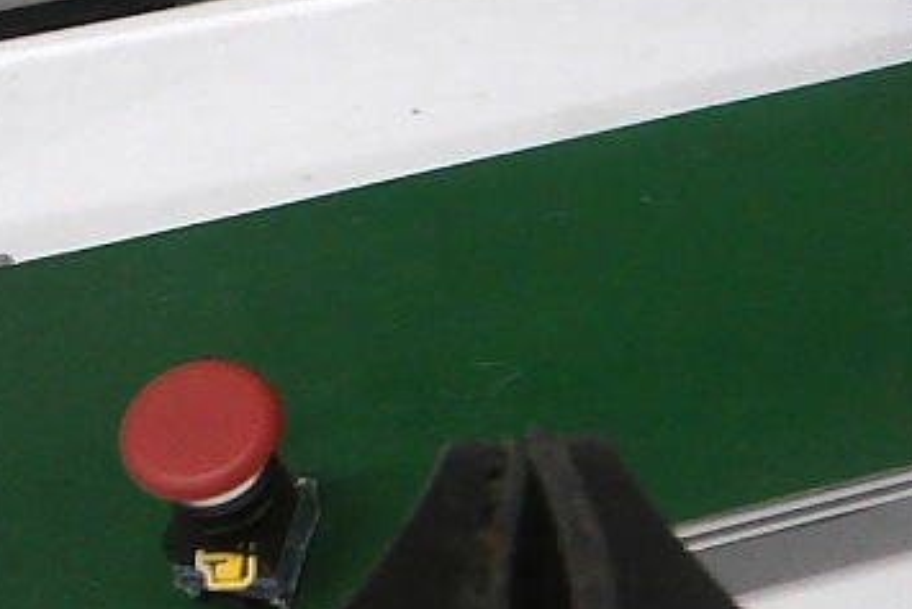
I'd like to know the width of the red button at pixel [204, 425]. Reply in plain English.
Approximately 3.9 cm.
